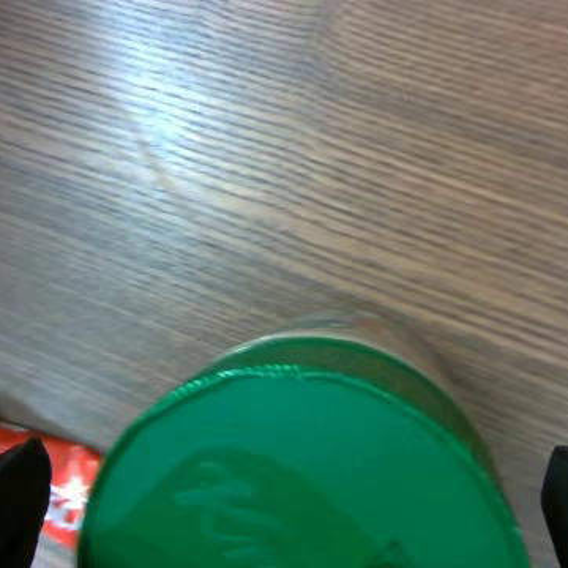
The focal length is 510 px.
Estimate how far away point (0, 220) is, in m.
0.174
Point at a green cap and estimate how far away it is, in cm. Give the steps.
Pixel: (281, 467)
Edges: (103, 467), (483, 467)
Size in the image = 483 − 103 = 380 px
Physical size ≈ 5.5 cm
Distance from the camera = focal length × physical size ÷ size in the image = 510 × 5.5 ÷ 380 = 7.4 cm
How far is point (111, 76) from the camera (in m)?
0.166
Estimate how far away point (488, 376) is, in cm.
14.7
